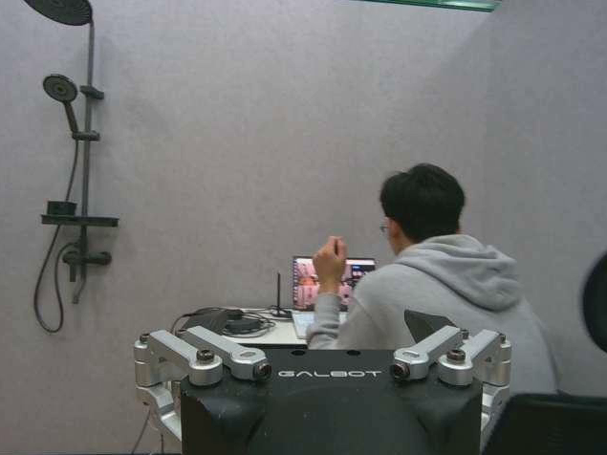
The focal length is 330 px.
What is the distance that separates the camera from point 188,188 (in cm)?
143.8

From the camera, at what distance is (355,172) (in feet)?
4.972

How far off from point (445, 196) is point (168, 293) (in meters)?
1.207

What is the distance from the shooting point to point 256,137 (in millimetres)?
1461

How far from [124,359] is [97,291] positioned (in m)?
0.322

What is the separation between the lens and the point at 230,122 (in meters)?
1.447

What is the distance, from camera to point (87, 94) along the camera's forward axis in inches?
51.93

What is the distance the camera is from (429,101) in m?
1.550

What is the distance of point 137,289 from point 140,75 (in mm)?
929

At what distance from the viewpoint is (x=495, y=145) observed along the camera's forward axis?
59.71 inches

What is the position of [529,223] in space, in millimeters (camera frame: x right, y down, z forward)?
(882, -18, 1291)

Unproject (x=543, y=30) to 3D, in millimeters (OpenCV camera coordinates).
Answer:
(907, -748, 1221)

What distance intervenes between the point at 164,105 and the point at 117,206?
48.5cm

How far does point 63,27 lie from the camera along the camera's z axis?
4.450ft

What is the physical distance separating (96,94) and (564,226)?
1852 millimetres

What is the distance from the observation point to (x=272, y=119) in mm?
1466

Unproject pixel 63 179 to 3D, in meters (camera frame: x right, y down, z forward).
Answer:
(-1.023, -0.207, 1.386)

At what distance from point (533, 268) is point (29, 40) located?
88.36 inches
